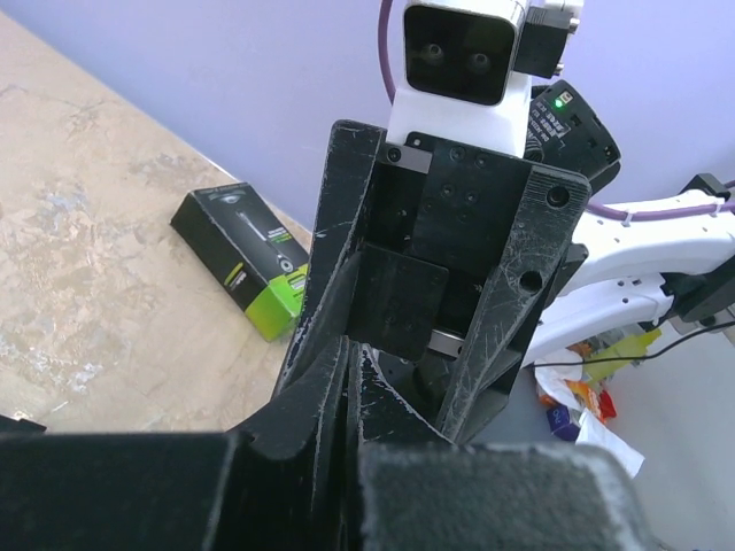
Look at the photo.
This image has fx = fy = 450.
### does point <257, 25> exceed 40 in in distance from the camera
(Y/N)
N.

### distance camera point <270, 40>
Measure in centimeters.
That's 59.2 cm.

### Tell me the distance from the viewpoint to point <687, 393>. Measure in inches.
I'd say 83.6 in.

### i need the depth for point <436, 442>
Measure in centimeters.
It's 7.1 cm away.

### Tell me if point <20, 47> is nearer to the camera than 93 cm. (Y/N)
Y.

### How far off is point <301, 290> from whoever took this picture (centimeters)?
Its depth is about 51.1 cm.

